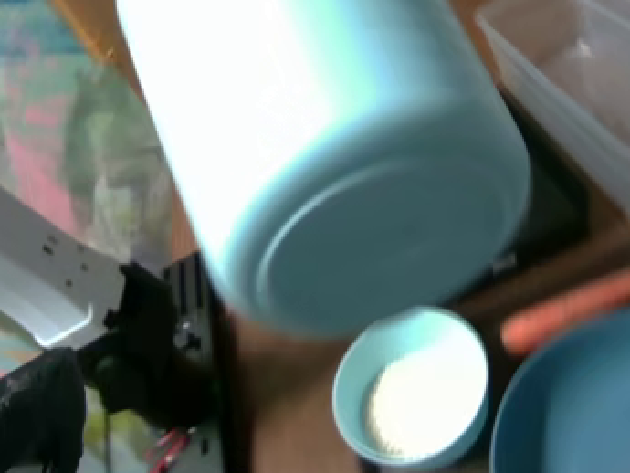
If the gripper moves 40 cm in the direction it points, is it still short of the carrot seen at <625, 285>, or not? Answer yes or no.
no
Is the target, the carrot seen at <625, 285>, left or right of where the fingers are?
Right for the carrot seen at <625, 285>.
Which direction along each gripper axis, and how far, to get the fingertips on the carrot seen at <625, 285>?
Go 19.4 cm to the right, 19.3 cm down and 31.0 cm forward.
